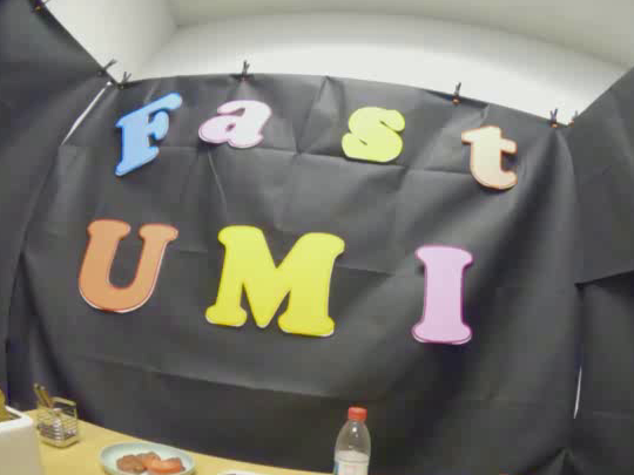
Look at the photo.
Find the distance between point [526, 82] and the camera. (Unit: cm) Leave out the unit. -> 130.9
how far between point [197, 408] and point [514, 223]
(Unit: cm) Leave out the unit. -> 109.2
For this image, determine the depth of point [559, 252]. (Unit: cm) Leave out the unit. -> 96.0
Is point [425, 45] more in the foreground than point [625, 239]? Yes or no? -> no
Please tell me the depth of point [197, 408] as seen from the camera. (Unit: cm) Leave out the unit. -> 88.9
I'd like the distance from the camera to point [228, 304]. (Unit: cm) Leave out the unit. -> 101.7
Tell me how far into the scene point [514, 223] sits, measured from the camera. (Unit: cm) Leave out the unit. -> 101.7
